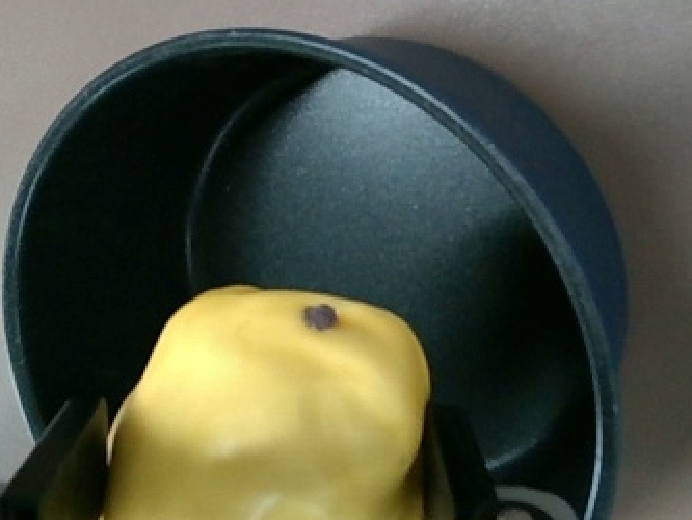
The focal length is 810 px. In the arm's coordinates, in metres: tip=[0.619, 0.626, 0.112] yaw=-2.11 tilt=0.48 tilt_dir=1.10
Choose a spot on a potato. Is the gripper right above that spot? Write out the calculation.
Potato: at (256, 477)
Where the gripper would land: (270, 439)
Offset right in the picture ≈ 0.012 m
Offset up in the picture ≈ 0.007 m (measured in the arm's xy plane; from this camera angle, the point appears below the landing spot)
Picture right, in the arm's axes = (cos(yaw), sin(yaw)) = (cos(-2.11), sin(-2.11)) = (-0.513, -0.858)
Picture up, in the arm's axes = (-sin(yaw), cos(yaw)) = (0.858, -0.513)
Move = offset right × picture right + offset up × picture up = 0.012 × (-0.513, -0.858) + 0.007 × (0.858, -0.513) = (0.000, -0.014) m
Target = tip + move = (0.619, 0.626) + (0.000, -0.014) = (0.619, 0.612) m
Distance to move = √(0.000² + (-0.014)²) = 0.014 m
Lined up (within 0.02 m)? 0.014 < 0.02, so yes
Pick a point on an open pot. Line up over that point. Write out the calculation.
Open pot: at (337, 227)
Where the gripper would land: (270, 439)
Offset right in the picture ≈ -0.033 m (measured in the arm's xy plane; from this camera angle, the point appears right of the landing spot)
Offset up in the picture ≈ 0.018 m
Picture right, in the arm's axes = (cos(yaw), sin(yaw)) = (cos(-2.11), sin(-2.11)) = (-0.513, -0.858)
Picture up, in the arm's axes = (-sin(yaw), cos(yaw)) = (0.858, -0.513)
Move = offset right × picture right + offset up × picture up = -0.033 × (-0.513, -0.858) + 0.018 × (0.858, -0.513) = (0.032, 0.019) m
Target = tip + move = (0.619, 0.626) + (0.032, 0.019) = (0.651, 0.645) m
Distance to move = √(0.032² + 0.019²) = 0.037 m
Lined up before the move (within 0.02 m)? 0.037 ≥ 0.02, so no
